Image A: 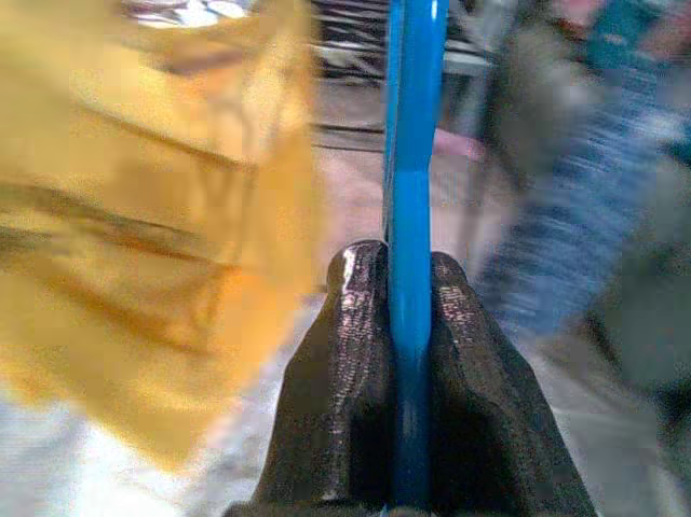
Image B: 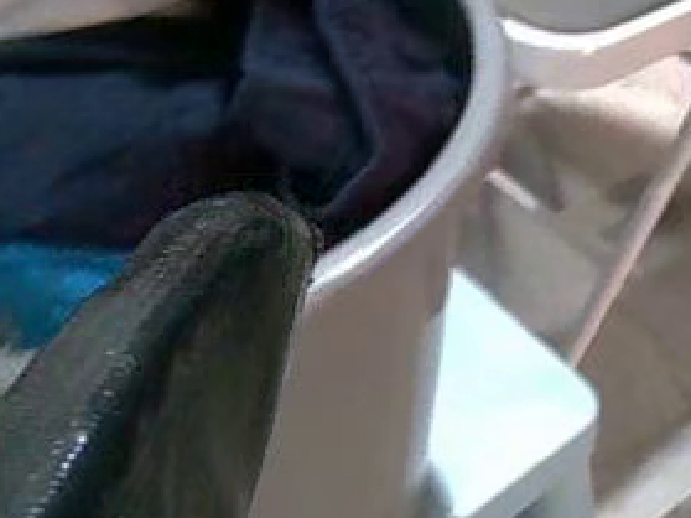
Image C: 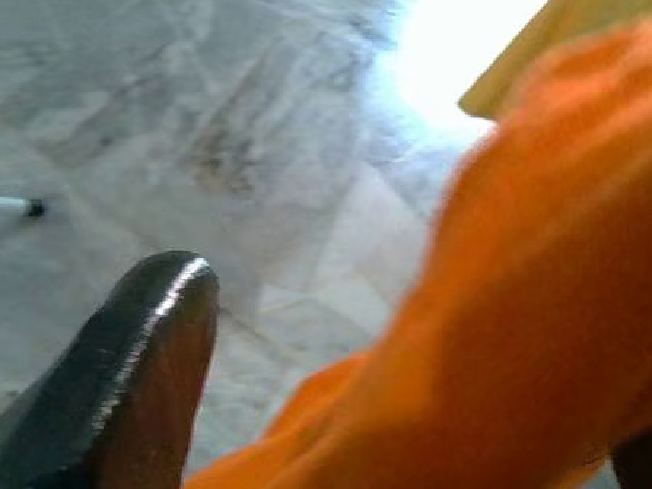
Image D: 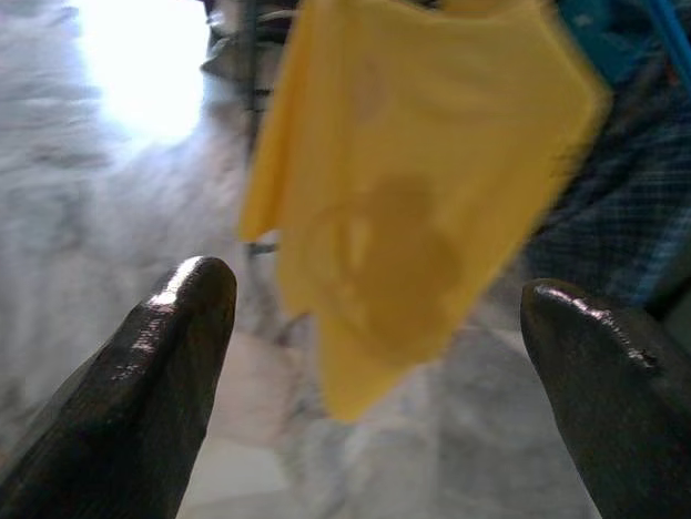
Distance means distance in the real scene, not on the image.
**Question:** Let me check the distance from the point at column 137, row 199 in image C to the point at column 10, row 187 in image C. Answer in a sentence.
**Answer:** The distance is about 181mm.

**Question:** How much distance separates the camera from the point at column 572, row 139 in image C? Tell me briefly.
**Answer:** Depth: 71mm.

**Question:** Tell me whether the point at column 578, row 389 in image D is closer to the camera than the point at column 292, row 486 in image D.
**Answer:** yes

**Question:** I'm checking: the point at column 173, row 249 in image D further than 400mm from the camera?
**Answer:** yes

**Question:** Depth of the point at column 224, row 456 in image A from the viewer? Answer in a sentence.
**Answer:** It's roughly 797mm from the lens.

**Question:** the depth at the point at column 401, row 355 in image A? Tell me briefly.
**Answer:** Maybe 68mm.

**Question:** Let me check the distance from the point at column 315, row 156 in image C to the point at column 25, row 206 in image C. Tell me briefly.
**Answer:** Roughly 533mm.

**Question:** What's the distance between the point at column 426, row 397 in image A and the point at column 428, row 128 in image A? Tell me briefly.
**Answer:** approx 43mm

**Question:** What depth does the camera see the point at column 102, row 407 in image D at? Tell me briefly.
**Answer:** Roughly 57mm from the viewpoint.

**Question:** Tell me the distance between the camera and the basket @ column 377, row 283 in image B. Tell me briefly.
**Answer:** Around 334mm.

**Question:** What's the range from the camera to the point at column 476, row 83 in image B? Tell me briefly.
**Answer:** 367mm, roughly.

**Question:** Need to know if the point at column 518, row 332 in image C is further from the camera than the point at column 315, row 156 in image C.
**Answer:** no

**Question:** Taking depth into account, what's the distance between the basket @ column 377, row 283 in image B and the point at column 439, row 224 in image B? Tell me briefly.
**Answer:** About 30mm, straight-line.

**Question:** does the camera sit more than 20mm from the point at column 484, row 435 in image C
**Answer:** yes

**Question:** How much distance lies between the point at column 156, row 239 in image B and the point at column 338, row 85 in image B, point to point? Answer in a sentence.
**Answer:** The distance is about 261mm.

